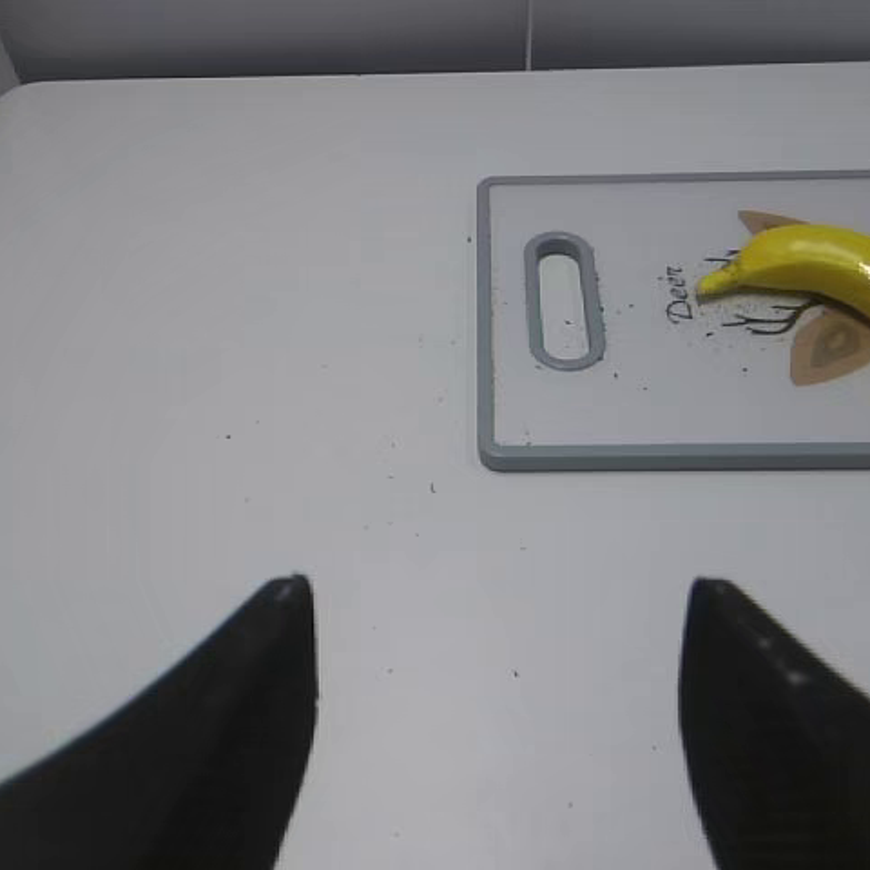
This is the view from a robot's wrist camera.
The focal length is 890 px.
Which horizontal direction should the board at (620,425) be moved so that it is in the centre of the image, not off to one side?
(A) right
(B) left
(B)
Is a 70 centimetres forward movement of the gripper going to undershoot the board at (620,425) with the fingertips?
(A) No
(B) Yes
(A)
